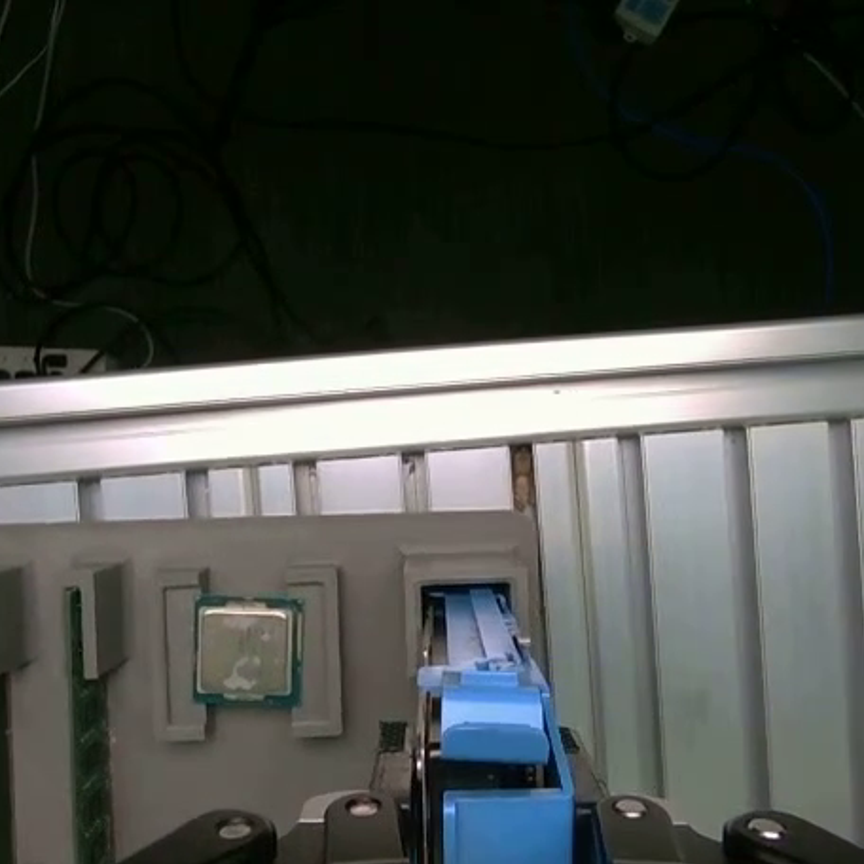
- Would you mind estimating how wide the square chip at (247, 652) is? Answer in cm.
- Approx. 3.6 cm
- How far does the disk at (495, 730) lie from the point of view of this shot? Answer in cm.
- Approx. 12.9 cm
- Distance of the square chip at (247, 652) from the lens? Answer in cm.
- Approx. 25.7 cm
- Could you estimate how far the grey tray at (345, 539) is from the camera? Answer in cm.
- Approx. 26.8 cm
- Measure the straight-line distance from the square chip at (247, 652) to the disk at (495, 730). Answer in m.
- Approx. 0.150 m
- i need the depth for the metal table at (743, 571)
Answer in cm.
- Approx. 28.2 cm
